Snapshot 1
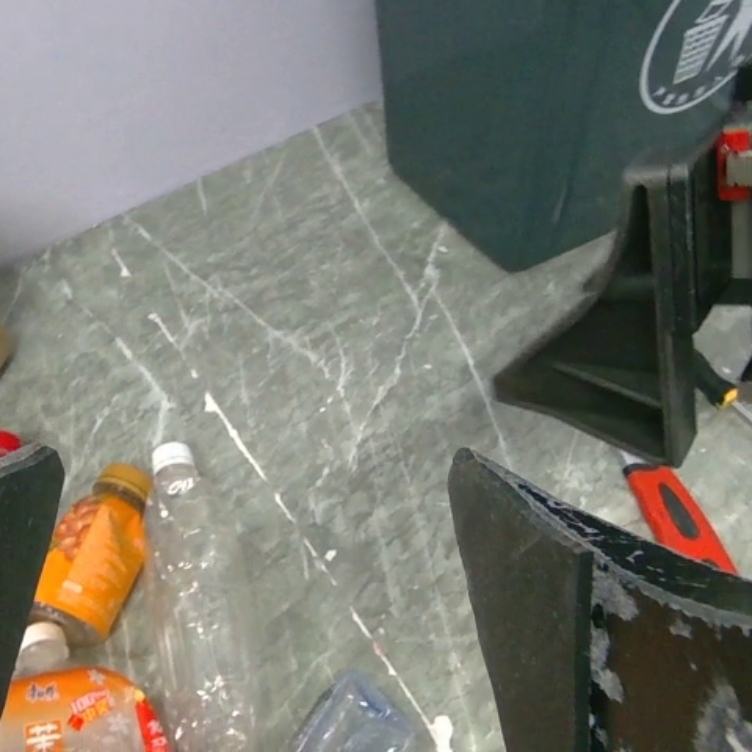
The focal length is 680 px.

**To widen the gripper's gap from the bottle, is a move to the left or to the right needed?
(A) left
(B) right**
B

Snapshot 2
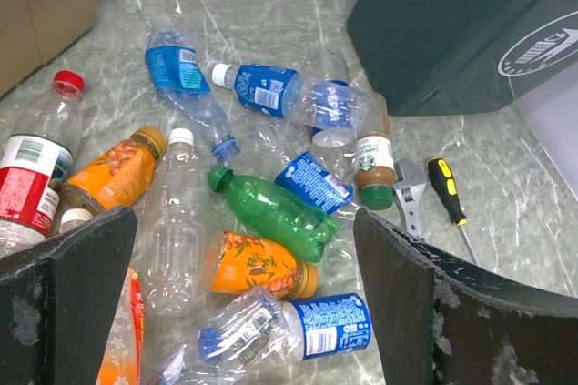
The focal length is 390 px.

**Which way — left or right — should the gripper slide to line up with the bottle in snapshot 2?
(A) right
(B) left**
B

